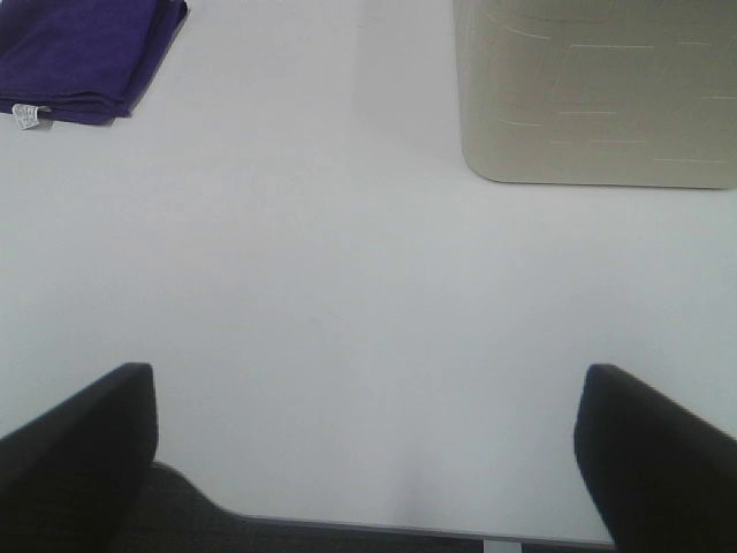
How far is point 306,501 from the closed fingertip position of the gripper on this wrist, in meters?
0.22

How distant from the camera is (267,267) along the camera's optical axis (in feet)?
1.28

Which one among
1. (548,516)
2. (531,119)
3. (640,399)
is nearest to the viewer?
(640,399)

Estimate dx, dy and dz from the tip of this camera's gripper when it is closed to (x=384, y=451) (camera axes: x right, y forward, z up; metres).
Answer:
(0.008, 0.202, -0.077)

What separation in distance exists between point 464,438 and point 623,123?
213mm

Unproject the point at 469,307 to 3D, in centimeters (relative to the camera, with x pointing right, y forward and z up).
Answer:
(6.5, 37.0, -3.2)

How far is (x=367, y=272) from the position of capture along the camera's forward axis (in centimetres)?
38.6

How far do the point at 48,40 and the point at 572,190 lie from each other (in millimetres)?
465

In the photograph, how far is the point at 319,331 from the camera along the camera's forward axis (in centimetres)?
36.3

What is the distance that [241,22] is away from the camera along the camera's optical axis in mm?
534

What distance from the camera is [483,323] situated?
364mm

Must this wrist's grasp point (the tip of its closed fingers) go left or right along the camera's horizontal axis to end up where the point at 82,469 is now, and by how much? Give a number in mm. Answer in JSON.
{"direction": "left", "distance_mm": 44}

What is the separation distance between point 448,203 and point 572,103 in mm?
109

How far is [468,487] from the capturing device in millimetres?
311

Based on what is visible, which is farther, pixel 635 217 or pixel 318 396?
pixel 635 217

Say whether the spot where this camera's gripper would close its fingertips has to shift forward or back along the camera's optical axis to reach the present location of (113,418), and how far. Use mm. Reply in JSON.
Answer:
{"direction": "back", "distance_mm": 22}

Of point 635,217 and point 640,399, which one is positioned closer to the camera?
point 640,399

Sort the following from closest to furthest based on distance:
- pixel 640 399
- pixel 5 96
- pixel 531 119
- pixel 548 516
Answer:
pixel 640 399, pixel 548 516, pixel 531 119, pixel 5 96

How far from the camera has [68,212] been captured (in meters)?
0.42

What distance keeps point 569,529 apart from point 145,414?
26.2 centimetres

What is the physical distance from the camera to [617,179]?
40.7 centimetres

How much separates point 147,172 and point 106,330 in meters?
0.13

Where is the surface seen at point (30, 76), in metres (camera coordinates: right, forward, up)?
(-0.283, 0.487, 0.151)

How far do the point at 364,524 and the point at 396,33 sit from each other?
0.41 metres

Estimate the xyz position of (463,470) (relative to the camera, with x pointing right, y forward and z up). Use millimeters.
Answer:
(52, 316, -117)

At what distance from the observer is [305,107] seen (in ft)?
1.55

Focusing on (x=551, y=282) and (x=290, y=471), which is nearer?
(x=290, y=471)
